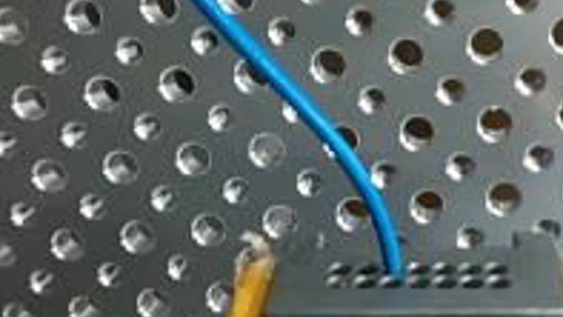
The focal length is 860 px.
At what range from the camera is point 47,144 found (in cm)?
24.1

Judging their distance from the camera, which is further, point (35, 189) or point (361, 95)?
point (35, 189)

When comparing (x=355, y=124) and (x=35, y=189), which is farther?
(x=35, y=189)

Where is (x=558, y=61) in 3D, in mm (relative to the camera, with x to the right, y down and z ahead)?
(68, -24, 205)

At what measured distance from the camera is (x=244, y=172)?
0.23 metres

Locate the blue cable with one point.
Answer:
(224, 24)

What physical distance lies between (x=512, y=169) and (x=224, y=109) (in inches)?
3.04

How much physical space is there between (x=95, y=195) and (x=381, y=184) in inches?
3.07

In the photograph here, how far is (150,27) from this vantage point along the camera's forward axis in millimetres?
226

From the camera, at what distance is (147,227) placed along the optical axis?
242 millimetres

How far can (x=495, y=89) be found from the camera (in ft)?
0.69

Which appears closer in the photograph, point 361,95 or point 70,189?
point 361,95

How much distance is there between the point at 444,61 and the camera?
0.21 m

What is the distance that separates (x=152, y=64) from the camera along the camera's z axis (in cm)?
22.9

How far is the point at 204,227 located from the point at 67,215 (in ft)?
0.12

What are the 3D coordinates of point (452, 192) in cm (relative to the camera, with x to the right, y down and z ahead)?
(4.4, 0.9, 22.0)

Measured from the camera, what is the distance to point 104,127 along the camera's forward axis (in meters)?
0.24

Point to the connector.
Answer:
(424, 292)

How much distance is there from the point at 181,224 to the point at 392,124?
65mm
